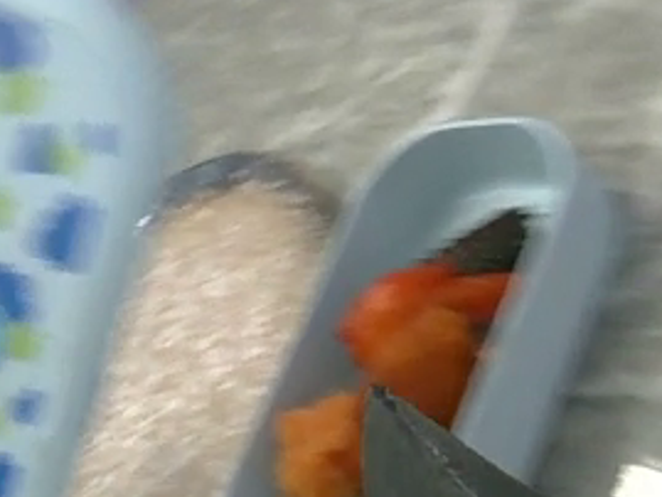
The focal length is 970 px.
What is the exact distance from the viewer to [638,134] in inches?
15.03

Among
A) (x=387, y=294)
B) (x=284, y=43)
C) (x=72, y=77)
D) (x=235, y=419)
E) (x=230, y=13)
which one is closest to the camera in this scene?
(x=72, y=77)

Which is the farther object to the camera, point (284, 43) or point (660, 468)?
point (284, 43)

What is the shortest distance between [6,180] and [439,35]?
322 millimetres

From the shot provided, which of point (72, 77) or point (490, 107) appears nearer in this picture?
point (72, 77)

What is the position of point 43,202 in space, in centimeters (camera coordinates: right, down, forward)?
(-6.6, -1.1, 21.7)

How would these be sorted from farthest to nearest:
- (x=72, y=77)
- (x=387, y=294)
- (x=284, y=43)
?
(x=284, y=43) → (x=387, y=294) → (x=72, y=77)

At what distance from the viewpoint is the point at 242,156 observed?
0.540m

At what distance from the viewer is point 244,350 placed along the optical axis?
0.467 metres

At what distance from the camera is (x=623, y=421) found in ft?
1.064

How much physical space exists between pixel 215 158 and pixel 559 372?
28.4cm

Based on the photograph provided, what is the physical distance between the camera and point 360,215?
393 millimetres

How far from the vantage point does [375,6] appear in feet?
1.835

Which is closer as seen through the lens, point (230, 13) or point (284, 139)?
point (284, 139)

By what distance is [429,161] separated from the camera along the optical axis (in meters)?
0.402

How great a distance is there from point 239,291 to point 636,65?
0.210m

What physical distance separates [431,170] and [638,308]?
0.102 m

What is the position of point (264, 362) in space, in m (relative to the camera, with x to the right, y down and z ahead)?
(-0.032, 0.053, 0.450)

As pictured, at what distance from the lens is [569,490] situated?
324 millimetres

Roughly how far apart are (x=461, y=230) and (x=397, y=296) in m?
0.061

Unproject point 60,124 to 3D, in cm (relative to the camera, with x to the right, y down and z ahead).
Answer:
(-6.0, -2.8, 21.1)

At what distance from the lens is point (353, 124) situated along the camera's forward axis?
0.514 m

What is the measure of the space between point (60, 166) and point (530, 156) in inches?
8.38
